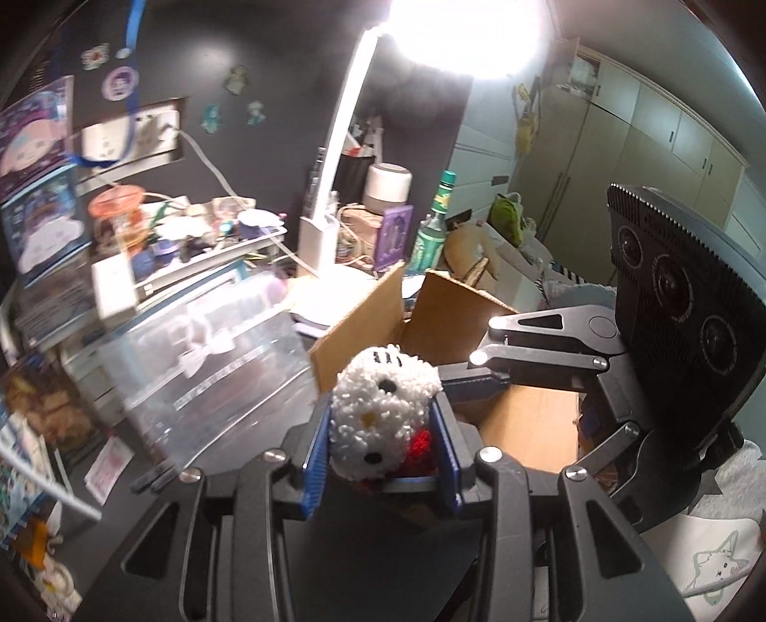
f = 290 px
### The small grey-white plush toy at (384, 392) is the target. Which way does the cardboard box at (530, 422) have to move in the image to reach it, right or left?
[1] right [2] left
[2] left

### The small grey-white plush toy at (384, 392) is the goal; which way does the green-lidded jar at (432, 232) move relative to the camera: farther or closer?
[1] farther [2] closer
[2] closer

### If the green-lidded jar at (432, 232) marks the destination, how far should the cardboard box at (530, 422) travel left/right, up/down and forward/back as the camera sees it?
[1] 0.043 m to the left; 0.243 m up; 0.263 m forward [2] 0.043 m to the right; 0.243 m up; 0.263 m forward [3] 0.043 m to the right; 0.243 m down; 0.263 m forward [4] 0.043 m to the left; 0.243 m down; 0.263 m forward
[1] 0.043 m to the left; 0.243 m up; 0.263 m forward

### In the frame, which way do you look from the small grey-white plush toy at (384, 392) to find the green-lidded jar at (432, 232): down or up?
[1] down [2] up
[2] up

